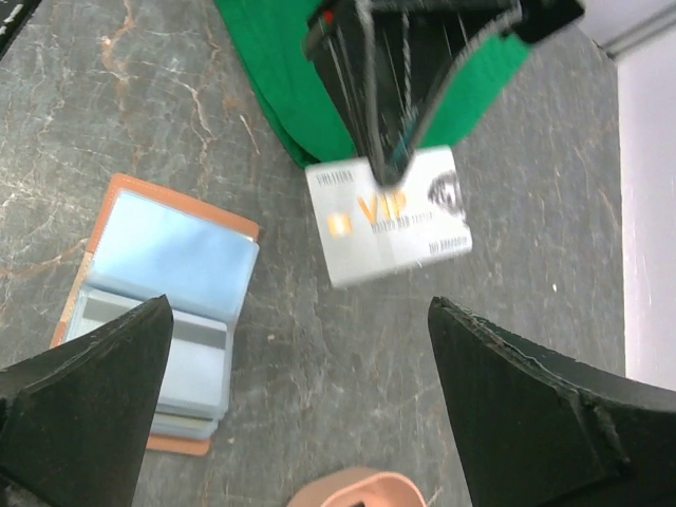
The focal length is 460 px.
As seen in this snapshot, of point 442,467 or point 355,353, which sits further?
point 442,467

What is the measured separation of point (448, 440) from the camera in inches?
15.64

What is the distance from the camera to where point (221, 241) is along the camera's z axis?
0.970 feet

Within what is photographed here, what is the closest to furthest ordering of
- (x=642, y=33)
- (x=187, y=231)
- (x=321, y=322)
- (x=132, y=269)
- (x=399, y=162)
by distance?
(x=399, y=162)
(x=132, y=269)
(x=187, y=231)
(x=321, y=322)
(x=642, y=33)

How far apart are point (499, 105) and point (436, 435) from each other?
390mm

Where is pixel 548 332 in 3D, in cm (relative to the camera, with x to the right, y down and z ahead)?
(23.0, 8.6, 51.6)

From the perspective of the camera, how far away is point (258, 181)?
0.346 m

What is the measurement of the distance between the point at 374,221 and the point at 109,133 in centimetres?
19.3

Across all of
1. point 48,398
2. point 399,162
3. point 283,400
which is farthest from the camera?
point 283,400

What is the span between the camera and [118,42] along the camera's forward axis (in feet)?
1.003

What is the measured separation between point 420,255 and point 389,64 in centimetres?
9.1

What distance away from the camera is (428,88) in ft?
0.744

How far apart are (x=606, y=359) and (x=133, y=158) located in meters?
0.567

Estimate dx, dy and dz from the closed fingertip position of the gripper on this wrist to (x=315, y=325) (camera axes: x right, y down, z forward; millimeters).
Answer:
(-5, 38, 197)

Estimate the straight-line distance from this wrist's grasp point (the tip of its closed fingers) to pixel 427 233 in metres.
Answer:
0.100

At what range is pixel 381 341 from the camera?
0.380 m

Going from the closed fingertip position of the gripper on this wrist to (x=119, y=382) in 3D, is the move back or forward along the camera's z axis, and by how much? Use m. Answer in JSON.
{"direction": "back", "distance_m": 0.045}

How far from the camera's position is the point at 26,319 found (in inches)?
9.44

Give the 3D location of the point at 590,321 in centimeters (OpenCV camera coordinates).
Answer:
(30.3, 8.2, 56.9)

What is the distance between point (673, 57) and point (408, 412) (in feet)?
2.447

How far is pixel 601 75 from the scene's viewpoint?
0.753 m

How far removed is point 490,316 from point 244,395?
27.1 cm

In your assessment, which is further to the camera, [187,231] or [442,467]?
[442,467]

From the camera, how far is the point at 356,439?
13.59 inches

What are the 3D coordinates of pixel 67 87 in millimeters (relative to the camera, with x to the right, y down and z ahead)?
(-174, -107, 279)

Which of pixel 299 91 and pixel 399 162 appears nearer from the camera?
pixel 399 162

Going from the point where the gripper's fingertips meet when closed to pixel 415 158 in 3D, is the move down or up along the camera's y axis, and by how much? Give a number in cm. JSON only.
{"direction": "up", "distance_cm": 6.4}
